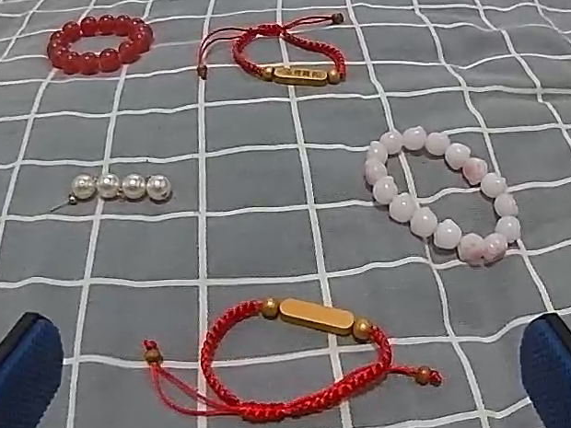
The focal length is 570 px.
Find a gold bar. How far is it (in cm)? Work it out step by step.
Location: (305, 314)
Edge pixels: (279, 307), (352, 324)
Apparent size = √((352 - 279)² + (324 - 307)²) = 75 px
Real size ≈ 2.8 cm
Depth = focal length · real size / apparent size = 570 · 2.8 / 75 = 21.3 cm
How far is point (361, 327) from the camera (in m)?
0.203
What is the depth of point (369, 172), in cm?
26.2
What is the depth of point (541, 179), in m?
0.264
